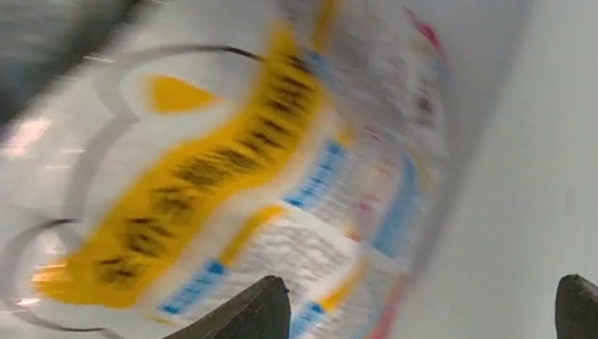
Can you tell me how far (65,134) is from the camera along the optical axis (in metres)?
0.224

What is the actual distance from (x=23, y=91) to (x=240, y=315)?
26.1cm

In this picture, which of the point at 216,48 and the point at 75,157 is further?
the point at 75,157

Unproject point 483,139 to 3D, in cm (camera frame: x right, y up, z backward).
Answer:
(13.9, 2.3, -44.6)

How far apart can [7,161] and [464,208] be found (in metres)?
0.305

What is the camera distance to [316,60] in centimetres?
30.2

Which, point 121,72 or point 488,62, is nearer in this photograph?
point 121,72

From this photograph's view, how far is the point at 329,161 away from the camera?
24.5 centimetres

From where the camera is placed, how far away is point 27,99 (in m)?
0.340

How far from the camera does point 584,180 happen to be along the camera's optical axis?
40.9cm

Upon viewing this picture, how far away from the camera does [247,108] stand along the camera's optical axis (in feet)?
0.717

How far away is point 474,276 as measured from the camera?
0.422m

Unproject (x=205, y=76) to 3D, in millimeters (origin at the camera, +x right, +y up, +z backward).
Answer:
(-28, 29, -206)

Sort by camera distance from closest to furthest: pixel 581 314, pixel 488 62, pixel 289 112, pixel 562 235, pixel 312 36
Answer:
pixel 581 314, pixel 289 112, pixel 312 36, pixel 562 235, pixel 488 62

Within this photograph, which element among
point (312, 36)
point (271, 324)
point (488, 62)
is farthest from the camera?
point (488, 62)

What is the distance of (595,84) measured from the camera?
42.4 centimetres

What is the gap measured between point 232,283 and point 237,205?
0.130ft

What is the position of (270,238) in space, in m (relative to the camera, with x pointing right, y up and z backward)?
(-0.011, -0.029, -0.266)

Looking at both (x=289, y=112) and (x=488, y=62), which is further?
(x=488, y=62)

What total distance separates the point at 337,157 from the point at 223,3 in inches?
2.99

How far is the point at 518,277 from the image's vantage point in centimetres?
41.0

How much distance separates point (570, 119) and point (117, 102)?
0.332m
